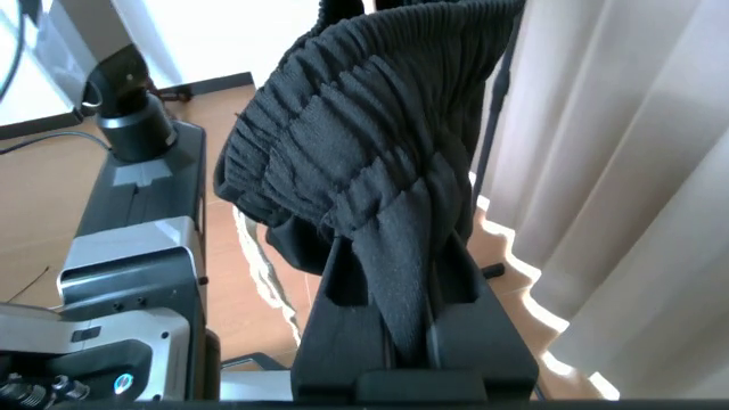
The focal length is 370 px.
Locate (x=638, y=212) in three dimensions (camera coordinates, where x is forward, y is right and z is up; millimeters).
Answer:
(833, 638, -13)

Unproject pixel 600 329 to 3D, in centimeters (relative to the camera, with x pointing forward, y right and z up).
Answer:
(103.7, 68.5, -35.4)

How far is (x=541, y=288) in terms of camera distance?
4.312 feet

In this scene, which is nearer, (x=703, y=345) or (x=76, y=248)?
(x=76, y=248)

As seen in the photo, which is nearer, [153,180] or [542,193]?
[153,180]

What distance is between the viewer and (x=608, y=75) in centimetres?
81.7

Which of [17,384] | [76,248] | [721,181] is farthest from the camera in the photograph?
[721,181]

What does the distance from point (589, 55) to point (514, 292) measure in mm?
892

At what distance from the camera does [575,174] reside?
100.4 cm

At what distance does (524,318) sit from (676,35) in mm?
989

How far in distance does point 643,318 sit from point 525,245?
18.93 inches

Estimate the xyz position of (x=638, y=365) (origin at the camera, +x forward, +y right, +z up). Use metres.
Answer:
(0.983, 0.755, -0.434)

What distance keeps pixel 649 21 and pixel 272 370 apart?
3.820ft

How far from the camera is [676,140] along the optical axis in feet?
2.308

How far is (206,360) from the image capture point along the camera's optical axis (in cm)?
42.4

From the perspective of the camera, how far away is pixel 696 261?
0.737 metres

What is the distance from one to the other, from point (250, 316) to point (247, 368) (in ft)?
1.231

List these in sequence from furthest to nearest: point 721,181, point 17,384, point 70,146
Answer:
1. point 70,146
2. point 721,181
3. point 17,384

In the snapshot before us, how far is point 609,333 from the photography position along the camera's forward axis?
3.343 ft

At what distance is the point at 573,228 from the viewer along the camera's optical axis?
1.063 m

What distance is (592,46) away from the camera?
0.838 m

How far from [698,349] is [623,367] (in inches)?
11.74

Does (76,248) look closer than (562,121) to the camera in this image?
Yes
